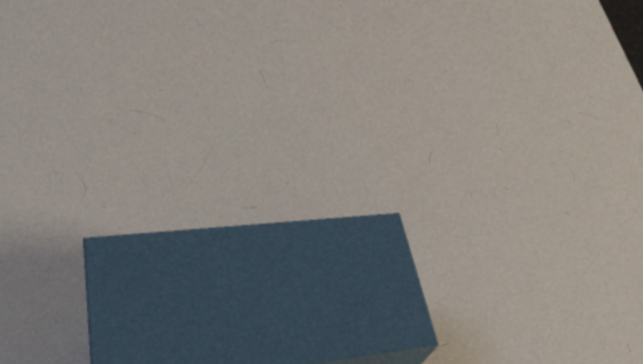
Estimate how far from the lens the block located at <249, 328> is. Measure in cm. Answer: Roughly 19.4 centimeters from the viewpoint.
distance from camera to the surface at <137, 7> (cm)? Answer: Close to 34.4 centimeters.
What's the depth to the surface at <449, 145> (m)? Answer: Looks like 0.336 meters.
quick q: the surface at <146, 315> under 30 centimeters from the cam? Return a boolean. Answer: True
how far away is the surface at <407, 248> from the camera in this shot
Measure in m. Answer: I'd say 0.218 meters.
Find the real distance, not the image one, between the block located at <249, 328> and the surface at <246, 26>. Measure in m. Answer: roughly 0.196 meters
